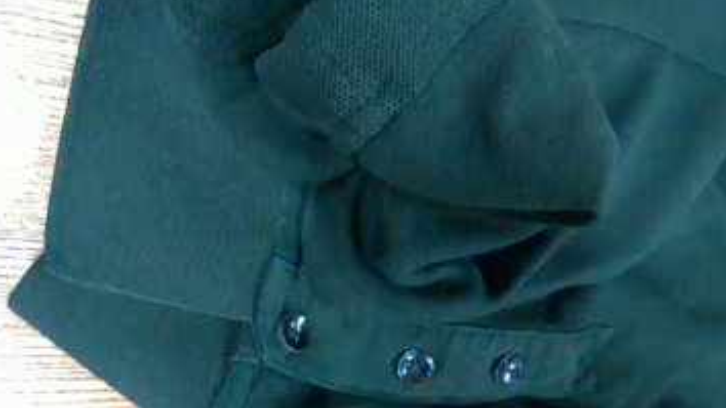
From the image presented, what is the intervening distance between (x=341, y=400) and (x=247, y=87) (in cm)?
9.8

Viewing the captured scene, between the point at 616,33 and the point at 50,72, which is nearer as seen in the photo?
the point at 50,72

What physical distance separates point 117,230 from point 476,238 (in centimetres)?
9.8

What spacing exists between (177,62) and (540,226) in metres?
0.111

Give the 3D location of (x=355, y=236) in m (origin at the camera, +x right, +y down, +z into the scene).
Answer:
(-0.002, 0.010, 0.195)

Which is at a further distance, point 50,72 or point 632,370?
point 632,370

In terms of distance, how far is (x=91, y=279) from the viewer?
17.7 centimetres

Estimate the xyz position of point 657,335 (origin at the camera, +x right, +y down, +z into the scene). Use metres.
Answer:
(0.116, 0.052, 0.253)

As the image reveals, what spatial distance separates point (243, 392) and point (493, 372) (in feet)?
0.269

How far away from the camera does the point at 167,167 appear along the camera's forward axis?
0.587 feet

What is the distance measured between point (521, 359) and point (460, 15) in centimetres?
11.6

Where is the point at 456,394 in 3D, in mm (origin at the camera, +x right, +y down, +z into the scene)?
(31, 63, 215)

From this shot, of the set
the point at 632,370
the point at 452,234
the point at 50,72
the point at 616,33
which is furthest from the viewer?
the point at 632,370

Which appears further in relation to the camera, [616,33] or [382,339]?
[616,33]

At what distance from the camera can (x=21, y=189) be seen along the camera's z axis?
17.2cm

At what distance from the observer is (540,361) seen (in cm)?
22.7

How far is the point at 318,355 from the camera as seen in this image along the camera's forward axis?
0.195 metres

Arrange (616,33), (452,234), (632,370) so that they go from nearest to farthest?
(452,234), (616,33), (632,370)

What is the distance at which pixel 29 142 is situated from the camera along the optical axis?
0.560 ft

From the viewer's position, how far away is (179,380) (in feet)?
0.619

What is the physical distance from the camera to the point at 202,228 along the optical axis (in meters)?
0.182

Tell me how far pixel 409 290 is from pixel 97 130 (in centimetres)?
9.6

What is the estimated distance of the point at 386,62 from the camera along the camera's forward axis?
17.5 cm
